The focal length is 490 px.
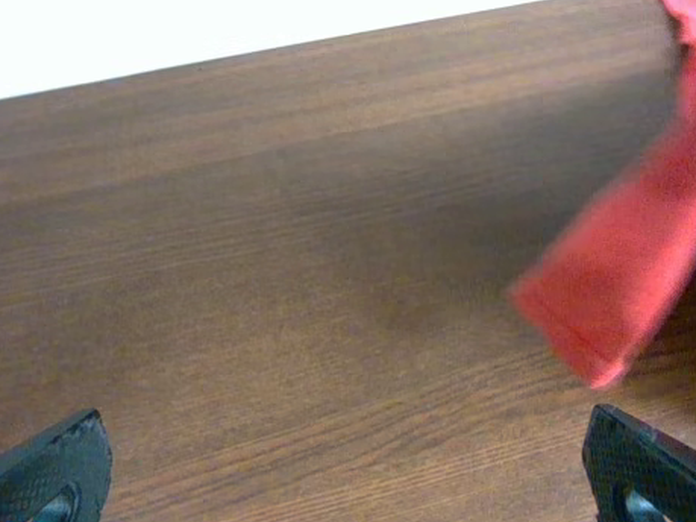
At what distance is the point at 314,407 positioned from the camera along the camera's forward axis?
30.7cm

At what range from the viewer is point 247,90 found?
0.480m

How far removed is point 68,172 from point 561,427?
17.05 inches

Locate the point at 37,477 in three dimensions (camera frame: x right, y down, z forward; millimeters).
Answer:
(-47, 33, 74)

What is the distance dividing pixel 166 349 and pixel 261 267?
0.286 ft

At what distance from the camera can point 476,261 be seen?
0.363m

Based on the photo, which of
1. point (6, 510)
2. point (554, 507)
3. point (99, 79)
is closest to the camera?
point (6, 510)

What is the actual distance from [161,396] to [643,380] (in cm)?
30.7

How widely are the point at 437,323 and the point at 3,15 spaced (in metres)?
0.450

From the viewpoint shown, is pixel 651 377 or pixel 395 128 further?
pixel 395 128

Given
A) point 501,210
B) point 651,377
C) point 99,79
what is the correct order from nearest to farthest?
point 651,377 < point 501,210 < point 99,79

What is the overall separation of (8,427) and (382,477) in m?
0.236

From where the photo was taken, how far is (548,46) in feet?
1.650

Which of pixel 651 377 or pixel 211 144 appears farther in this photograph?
pixel 211 144

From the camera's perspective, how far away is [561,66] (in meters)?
0.485

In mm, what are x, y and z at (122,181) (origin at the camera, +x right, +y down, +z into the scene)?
(-193, -68, 420)

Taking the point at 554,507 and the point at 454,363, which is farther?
the point at 454,363

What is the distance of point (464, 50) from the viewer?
0.502 meters

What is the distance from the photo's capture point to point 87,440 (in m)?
0.088

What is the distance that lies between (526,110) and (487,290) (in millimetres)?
202

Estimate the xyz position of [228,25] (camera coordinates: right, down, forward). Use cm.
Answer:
(-11.9, -23.3, 48.4)

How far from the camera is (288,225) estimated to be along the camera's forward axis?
15.26 inches

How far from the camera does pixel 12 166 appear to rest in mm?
434
